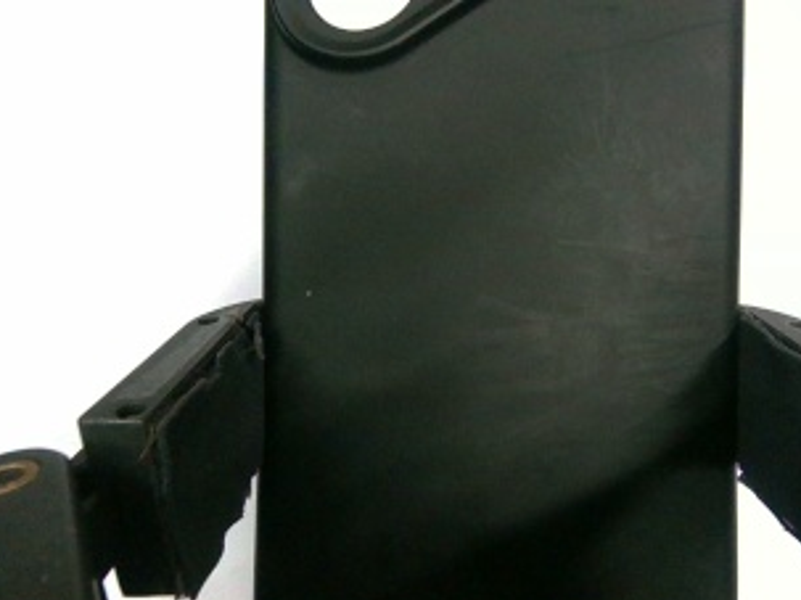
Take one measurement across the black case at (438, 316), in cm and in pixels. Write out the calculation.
Physical size ≈ 6.8 cm
Edge pixels: (268, 314), (734, 320)
Size in the image = √((734 − 268)² + (320 − 314)²) = 466 px
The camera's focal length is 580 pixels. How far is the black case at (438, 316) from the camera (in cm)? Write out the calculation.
Distance from the camera = focal length × physical size ÷ size in the image = 580 × 6.8 ÷ 466 = 8.5 cm
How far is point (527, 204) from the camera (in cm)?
8.2
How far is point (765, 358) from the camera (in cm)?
7.9
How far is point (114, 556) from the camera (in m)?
0.065
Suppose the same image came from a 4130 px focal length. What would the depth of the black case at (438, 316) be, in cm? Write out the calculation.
Distance from the camera = focal length × physical size ÷ size in the image = 4130 × 6.8 ÷ 466 = 60.3 cm
